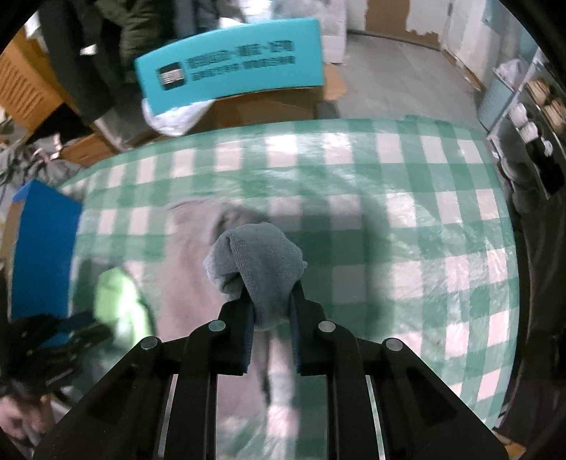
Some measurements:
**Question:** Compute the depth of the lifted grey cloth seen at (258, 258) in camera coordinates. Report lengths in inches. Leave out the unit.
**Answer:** 4.2

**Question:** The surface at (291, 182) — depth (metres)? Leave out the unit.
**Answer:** 0.225

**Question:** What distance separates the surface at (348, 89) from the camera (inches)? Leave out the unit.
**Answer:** 29.8

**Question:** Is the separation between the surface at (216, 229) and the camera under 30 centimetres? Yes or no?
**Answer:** yes

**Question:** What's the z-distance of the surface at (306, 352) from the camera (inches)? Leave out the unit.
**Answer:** 2.7

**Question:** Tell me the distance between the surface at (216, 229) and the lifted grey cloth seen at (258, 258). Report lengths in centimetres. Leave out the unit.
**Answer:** 6.7

